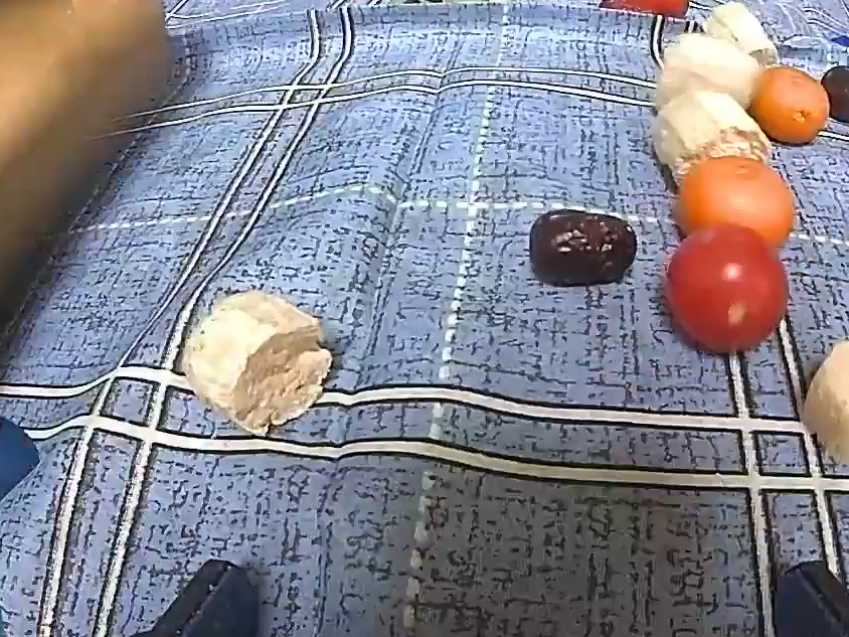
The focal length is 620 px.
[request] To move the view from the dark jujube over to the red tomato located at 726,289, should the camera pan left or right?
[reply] right
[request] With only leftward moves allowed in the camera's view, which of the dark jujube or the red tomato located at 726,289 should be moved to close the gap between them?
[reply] the red tomato
